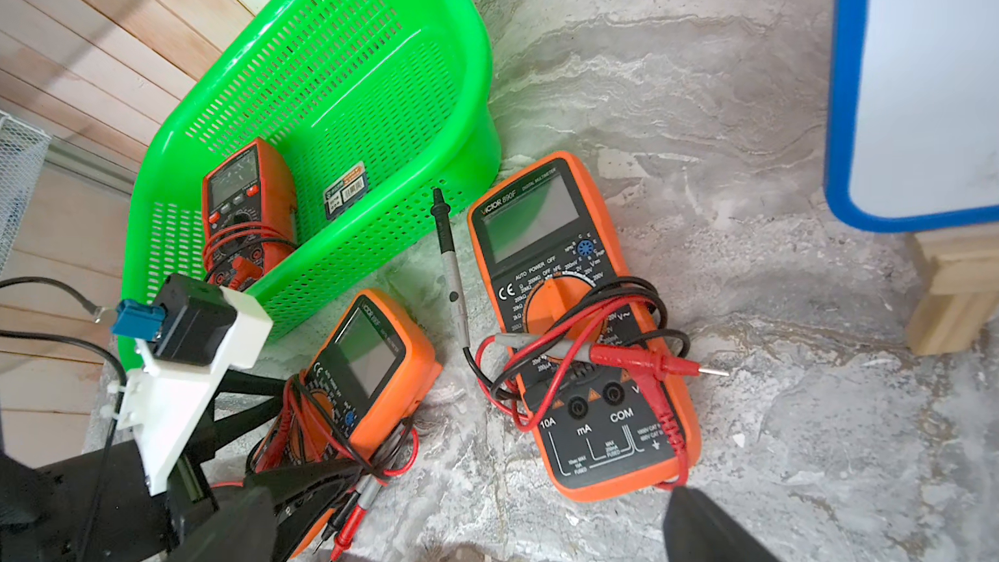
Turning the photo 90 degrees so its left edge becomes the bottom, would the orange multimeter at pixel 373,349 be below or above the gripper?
below
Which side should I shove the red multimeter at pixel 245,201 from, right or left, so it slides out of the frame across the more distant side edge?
left
